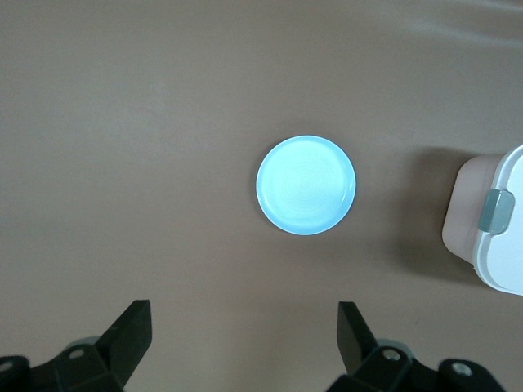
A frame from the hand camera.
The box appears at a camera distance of 0.467 m.
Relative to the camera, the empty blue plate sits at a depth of 0.602 m.
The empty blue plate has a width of 0.187 m.
